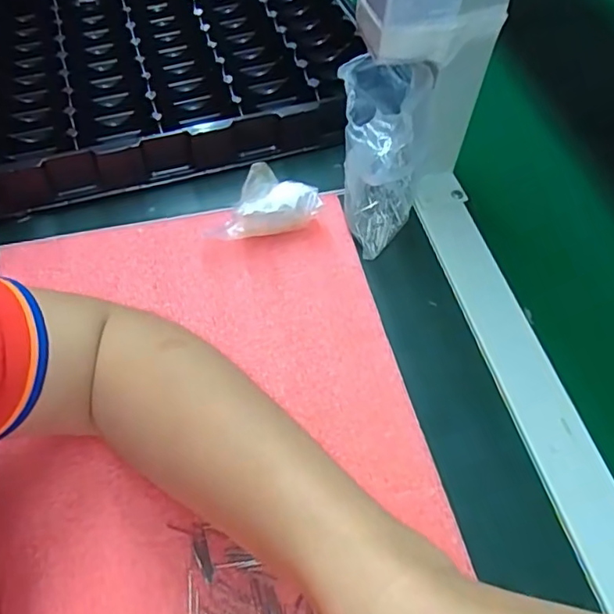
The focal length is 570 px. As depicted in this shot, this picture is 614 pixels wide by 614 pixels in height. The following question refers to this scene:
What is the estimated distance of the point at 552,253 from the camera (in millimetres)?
846

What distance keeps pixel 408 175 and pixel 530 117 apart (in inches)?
13.74

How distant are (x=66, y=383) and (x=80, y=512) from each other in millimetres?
88

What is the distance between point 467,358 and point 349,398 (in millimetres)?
91

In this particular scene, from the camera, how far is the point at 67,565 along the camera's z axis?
12.35 inches

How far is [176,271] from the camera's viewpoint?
0.418 metres

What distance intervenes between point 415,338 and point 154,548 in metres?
0.221

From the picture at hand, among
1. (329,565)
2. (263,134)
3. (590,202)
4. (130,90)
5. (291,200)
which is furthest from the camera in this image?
(590,202)

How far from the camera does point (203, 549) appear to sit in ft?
1.057

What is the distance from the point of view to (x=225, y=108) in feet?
1.598

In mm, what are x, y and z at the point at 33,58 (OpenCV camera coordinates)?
(-289, -264, 562)

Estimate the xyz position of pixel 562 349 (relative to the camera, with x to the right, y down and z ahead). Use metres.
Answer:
(0.388, 0.062, 0.904)

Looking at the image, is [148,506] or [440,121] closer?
[148,506]

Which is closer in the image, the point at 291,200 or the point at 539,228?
the point at 291,200

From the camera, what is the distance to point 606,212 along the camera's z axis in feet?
2.604

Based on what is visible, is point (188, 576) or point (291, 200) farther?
point (291, 200)

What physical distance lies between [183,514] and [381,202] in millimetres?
274

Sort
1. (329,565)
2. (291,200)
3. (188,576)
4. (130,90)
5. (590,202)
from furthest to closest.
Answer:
(590,202)
(130,90)
(291,200)
(188,576)
(329,565)

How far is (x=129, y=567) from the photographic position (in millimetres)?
316

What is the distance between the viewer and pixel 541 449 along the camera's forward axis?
37.1 centimetres

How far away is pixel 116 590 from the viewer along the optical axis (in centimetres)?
31.0

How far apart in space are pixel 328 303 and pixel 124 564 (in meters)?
0.207

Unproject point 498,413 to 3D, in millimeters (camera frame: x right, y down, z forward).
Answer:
(124, 68, 384)
